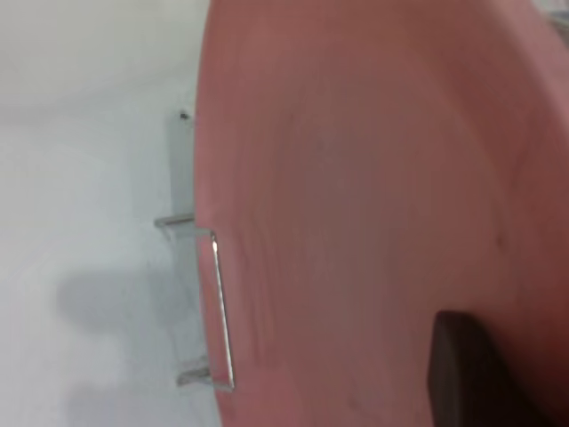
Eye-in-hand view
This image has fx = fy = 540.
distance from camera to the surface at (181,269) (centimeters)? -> 30 centimeters
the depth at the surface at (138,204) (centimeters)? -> 29 centimeters
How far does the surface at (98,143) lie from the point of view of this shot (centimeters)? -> 29 centimeters
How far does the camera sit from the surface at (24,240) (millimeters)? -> 273 millimeters
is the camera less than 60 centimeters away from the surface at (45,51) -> Yep
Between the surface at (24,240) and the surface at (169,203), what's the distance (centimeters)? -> 7 centimeters
